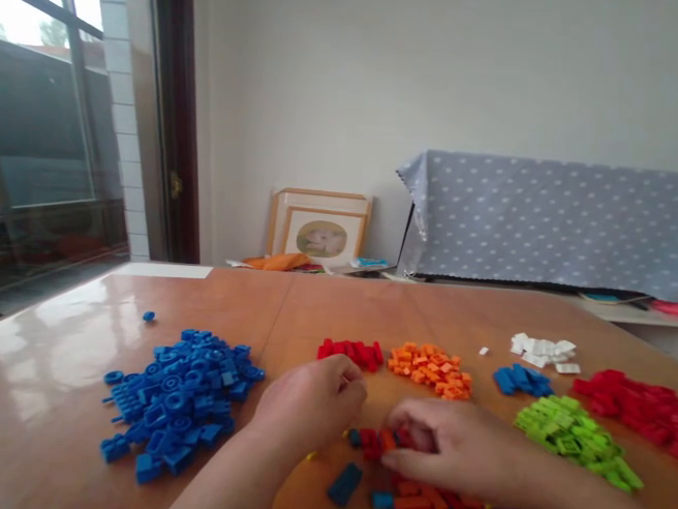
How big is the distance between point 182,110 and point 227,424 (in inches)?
53.78

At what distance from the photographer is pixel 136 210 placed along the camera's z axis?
146.0 centimetres

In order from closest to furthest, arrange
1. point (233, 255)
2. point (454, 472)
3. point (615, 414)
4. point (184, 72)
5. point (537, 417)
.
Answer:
1. point (454, 472)
2. point (537, 417)
3. point (615, 414)
4. point (184, 72)
5. point (233, 255)

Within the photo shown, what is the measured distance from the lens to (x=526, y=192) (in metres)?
1.41

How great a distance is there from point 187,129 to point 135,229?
25.86 inches

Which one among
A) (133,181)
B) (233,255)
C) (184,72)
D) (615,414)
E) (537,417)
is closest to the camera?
(537,417)

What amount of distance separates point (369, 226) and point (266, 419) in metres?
1.46

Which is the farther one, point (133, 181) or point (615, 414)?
point (133, 181)

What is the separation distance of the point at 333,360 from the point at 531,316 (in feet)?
1.89

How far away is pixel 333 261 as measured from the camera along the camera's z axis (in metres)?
1.63

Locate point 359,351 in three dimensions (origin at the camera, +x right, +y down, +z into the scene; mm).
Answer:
(31, 198, 504)

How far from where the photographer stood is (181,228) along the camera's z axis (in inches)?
58.21

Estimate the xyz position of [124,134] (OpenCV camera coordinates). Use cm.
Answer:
(-84.4, -62.6, 129.2)

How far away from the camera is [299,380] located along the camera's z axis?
11.78 inches

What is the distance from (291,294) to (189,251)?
1019 mm

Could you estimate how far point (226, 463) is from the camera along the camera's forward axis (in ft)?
0.73

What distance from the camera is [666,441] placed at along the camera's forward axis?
0.40 meters

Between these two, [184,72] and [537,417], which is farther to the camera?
[184,72]

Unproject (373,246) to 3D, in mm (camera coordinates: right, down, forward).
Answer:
(168, -54, 1642)

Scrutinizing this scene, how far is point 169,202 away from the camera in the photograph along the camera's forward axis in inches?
54.03

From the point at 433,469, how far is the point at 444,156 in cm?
134.5

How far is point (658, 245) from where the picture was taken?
5.114ft

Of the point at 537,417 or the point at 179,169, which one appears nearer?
the point at 537,417
